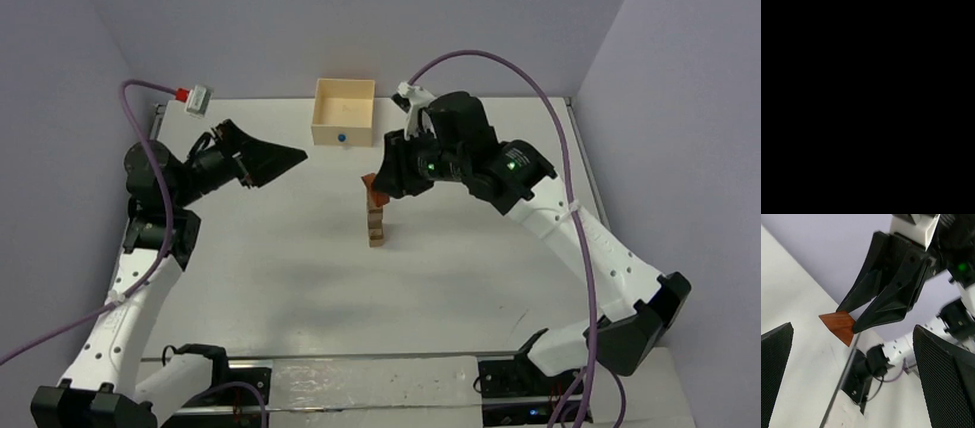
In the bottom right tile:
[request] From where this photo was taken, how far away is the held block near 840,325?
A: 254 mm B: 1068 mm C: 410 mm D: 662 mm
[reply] A
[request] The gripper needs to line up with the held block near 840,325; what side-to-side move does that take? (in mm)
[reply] left 18 mm
